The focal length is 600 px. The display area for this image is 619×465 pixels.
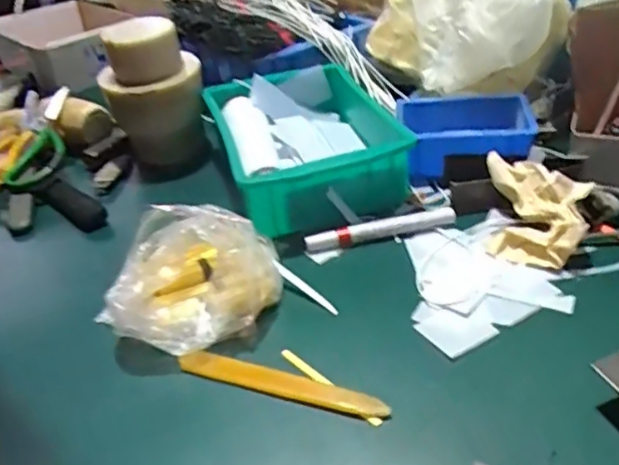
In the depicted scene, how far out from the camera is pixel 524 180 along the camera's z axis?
1.857 feet

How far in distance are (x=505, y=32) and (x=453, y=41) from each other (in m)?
0.054

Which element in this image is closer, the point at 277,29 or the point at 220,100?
the point at 220,100

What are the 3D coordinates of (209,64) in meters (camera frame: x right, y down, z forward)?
(-0.125, -0.209, 0.755)

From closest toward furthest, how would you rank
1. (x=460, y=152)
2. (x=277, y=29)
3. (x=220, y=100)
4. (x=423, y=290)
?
1. (x=423, y=290)
2. (x=460, y=152)
3. (x=220, y=100)
4. (x=277, y=29)

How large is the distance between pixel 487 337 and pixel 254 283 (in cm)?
19.3

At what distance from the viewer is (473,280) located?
0.505 metres

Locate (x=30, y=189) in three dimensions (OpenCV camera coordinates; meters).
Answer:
(-0.294, -0.045, 0.649)

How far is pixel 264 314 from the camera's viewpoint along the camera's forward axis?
0.495 meters

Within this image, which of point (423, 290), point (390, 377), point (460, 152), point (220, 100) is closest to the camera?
point (390, 377)

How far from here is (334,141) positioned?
719 mm

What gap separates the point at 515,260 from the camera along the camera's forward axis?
20.33 inches

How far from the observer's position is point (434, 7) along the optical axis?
70.8cm

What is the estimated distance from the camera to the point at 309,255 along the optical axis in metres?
0.560

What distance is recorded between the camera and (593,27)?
538 millimetres

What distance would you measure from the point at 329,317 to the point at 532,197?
0.231 metres

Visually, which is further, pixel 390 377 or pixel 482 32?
pixel 482 32

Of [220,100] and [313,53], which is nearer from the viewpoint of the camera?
[220,100]

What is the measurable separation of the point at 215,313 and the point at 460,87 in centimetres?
37.5

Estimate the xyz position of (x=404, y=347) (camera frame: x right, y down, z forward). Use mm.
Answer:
(73, 88, 460)

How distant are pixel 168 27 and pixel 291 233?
26.0 cm

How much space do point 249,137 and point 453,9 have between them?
28.2 centimetres

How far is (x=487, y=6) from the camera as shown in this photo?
0.646 metres
